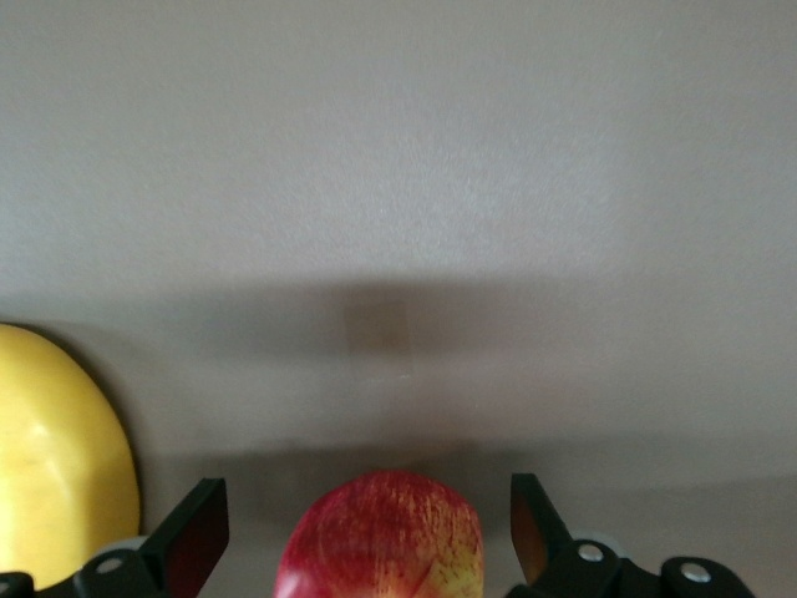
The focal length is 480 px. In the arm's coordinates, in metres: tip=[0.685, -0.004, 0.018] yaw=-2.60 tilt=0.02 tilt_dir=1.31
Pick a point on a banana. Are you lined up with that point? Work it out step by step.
Banana: pixel (56, 479)
Where the gripper would land: (372, 482)
Error right in the image ≈ -0.107 m
Error up in the image ≈ 0.005 m
Image right, in the arm's axes = (cos(yaw), sin(yaw)) = (cos(-2.60), sin(-2.60)) = (-0.857, -0.516)
Image up, in the arm's axes = (-sin(yaw), cos(yaw)) = (0.516, -0.857)
Move = error right × image right + error up × image up = -0.107 × (-0.857, -0.516) + 0.005 × (0.516, -0.857) = (0.094, 0.051) m
Target = tip + move = (0.685, -0.004) + (0.094, 0.051) = (0.779, 0.047) m
Length of the move = √(0.094² + 0.051²) = 0.107 m
Lined up (within 0.02 m)? 0.107 ≥ 0.02, so no
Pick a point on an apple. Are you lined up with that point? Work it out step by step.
Apple: pixel (380, 540)
Where the gripper would land: (372, 482)
Error right in the image ≈ 0.004 m
Error up in the image ≈ -0.008 m
Image right, in the arm's axes = (cos(yaw), sin(yaw)) = (cos(-2.60), sin(-2.60)) = (-0.857, -0.516)
Image up, in the arm's axes = (-sin(yaw), cos(yaw)) = (0.516, -0.857)
Move = error right × image right + error up × image up = 0.004 × (-0.857, -0.516) + (-0.008) × (0.516, -0.857) = (-0.008, 0.005) m
Target = tip + move = (0.685, -0.004) + (-0.008, 0.005) = (0.677, 0.001) m
Length of the move = √((-0.008)² + 0.005²) = 0.009 m
Lined up (within 0.02 m)? 0.009 < 0.02, so yes
